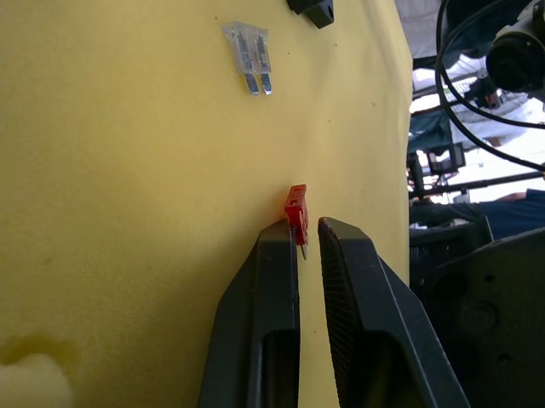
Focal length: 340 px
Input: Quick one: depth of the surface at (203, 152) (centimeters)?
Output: Seen from the camera, the surface at (203, 152) lies at a depth of 8.4 centimeters.
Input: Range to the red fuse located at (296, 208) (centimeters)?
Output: The z-distance from the camera to the red fuse located at (296, 208) is 10.0 centimeters.
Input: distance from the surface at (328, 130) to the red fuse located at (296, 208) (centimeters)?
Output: distance from the surface at (328, 130) to the red fuse located at (296, 208) is roughly 6.6 centimeters
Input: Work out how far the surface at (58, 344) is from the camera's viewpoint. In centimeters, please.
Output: The z-distance from the camera to the surface at (58, 344) is 5.3 centimeters.
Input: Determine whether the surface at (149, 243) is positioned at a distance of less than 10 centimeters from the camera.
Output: Yes
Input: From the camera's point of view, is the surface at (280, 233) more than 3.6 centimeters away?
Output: Yes
